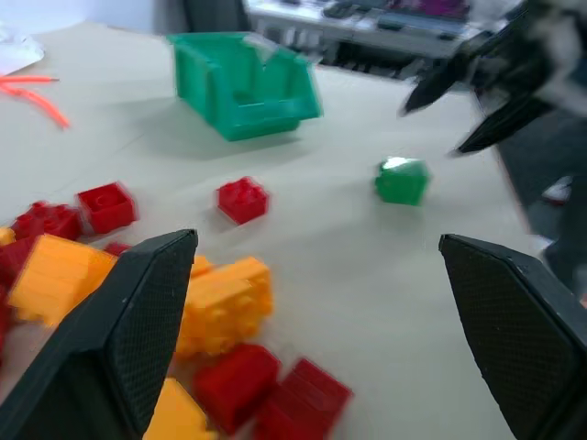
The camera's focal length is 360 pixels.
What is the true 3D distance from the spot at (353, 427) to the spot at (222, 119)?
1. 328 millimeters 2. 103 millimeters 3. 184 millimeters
1
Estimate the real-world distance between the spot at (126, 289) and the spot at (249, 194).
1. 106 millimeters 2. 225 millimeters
2
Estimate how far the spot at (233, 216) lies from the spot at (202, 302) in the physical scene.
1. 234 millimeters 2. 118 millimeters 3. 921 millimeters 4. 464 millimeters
2
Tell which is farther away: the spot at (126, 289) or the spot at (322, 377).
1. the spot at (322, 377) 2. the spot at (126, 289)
1
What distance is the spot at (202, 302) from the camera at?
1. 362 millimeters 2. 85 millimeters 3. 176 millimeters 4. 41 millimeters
3
